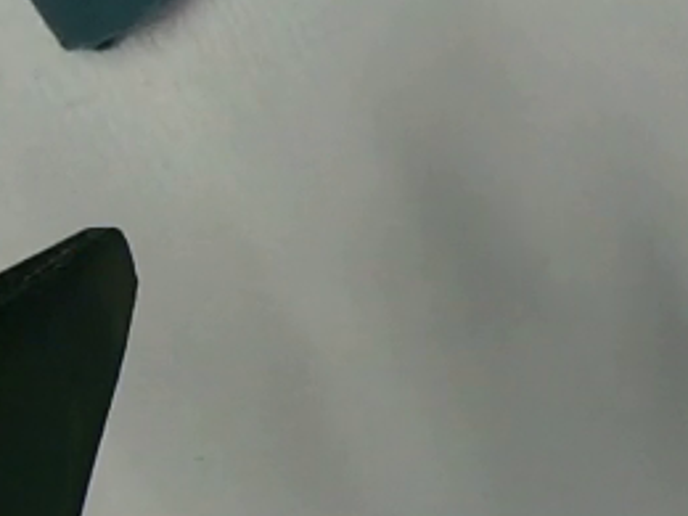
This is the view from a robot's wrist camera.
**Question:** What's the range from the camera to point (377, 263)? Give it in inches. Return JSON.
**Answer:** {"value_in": 10.4}

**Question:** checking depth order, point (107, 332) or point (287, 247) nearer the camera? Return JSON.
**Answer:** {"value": "point (107, 332)"}

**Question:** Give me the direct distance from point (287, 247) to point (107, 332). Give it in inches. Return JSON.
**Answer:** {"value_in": 4.7}

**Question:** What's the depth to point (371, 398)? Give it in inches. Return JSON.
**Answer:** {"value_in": 10.8}

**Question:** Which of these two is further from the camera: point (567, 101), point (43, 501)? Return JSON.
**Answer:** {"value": "point (567, 101)"}

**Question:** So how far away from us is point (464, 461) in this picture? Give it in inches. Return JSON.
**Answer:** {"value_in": 10.9}

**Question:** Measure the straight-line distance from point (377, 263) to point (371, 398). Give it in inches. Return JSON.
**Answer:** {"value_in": 1.4}

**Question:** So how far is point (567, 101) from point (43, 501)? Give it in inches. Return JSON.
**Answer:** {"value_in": 6.4}

